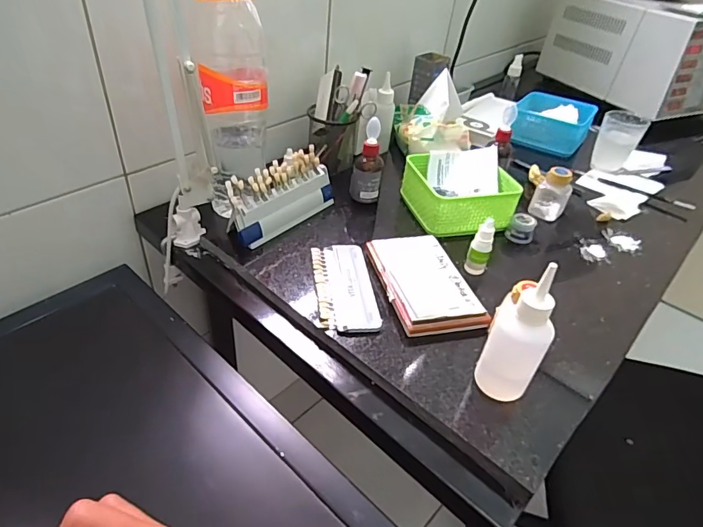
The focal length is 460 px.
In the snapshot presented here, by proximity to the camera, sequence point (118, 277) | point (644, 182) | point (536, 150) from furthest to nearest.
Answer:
1. point (536, 150)
2. point (644, 182)
3. point (118, 277)

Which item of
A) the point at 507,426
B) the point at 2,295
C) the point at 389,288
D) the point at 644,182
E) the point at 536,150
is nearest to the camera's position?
the point at 507,426

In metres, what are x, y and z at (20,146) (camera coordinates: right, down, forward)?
(-0.697, -0.246, 0.907)

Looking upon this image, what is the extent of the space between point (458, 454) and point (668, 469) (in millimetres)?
614

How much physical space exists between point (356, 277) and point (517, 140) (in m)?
0.565

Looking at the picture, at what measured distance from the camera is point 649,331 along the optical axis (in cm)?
167.0

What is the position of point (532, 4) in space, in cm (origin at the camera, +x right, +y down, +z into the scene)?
(51.8, -74.8, 136.5)

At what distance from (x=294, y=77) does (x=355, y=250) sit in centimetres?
45.3

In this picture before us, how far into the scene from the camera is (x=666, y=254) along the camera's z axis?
2.230ft

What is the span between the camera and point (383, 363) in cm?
46.8

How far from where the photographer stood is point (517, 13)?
138.0cm

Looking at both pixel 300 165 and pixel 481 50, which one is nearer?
pixel 300 165

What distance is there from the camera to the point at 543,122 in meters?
0.905

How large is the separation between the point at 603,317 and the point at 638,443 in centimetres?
43.1

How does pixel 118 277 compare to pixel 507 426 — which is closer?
pixel 507 426

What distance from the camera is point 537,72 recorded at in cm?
133.3

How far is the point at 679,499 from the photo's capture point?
2.590 feet

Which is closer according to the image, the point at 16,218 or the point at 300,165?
the point at 300,165

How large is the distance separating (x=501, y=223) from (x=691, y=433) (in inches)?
22.39

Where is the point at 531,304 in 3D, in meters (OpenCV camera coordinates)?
(0.145, 0.034, 0.385)

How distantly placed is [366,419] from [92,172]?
3.146 feet

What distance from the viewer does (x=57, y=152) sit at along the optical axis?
0.993 metres

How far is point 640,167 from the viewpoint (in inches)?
35.60
